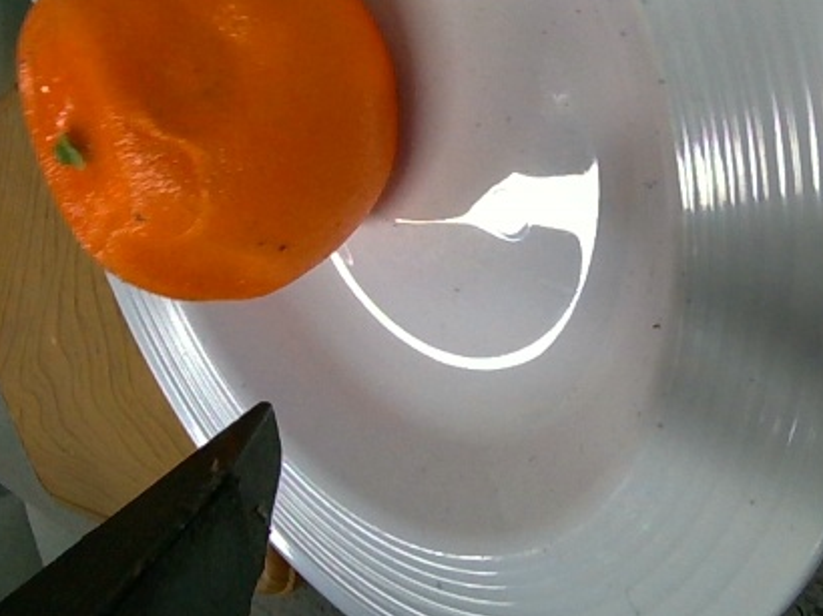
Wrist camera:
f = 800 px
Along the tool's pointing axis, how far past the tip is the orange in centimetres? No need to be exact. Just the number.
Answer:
5
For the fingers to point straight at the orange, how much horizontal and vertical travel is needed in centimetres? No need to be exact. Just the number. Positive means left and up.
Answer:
(6, 2)
